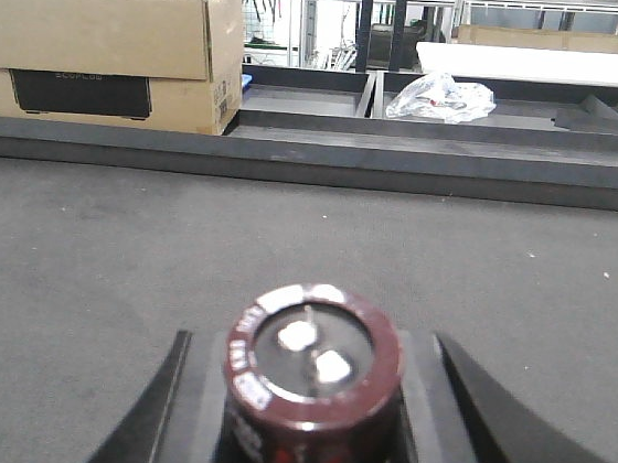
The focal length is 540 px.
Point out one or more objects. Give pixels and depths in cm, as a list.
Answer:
- dark-red can [315,361]: 9.0 cm

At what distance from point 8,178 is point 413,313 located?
721 mm

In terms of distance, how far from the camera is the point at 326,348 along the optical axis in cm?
9.3

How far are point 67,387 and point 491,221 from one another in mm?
632

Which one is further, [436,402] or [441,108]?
[441,108]

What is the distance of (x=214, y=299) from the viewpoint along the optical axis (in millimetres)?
660

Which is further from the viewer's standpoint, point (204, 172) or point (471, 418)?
point (204, 172)

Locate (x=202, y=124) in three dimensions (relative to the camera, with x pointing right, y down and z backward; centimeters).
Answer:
(-18.9, -19.2, -96.4)

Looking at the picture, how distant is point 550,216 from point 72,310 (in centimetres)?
71.0

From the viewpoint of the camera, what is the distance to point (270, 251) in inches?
29.73

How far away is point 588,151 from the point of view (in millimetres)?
1098

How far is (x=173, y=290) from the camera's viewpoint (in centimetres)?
67.2

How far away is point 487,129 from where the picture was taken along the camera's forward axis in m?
1.118

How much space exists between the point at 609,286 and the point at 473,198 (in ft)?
0.873

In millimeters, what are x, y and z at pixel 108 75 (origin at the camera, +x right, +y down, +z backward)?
(-342, -267, -929)

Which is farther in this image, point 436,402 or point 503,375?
point 503,375

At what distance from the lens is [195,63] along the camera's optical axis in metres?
0.903

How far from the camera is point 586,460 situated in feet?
0.241
